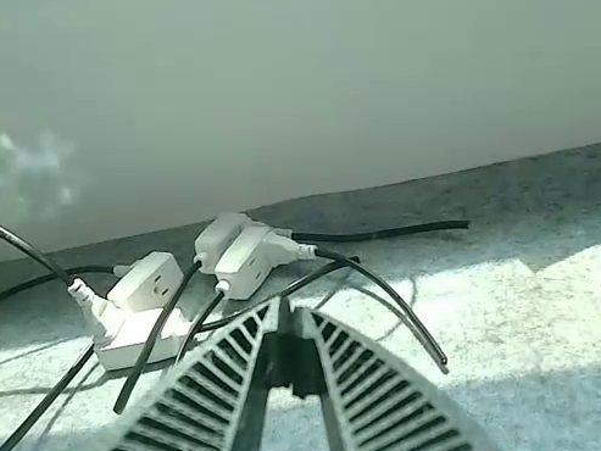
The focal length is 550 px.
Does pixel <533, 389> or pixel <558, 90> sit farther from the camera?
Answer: Pixel <558, 90> is further away.
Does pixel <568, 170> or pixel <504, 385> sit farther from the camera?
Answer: Pixel <568, 170> is further away.
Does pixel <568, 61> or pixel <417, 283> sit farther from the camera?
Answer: Pixel <568, 61> is further away.
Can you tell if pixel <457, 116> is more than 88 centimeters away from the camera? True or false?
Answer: False.
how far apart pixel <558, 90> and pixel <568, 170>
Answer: Roughly 7.2 centimeters in a straight line.
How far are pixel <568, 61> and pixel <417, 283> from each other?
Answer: Looks like 24.0 centimeters.
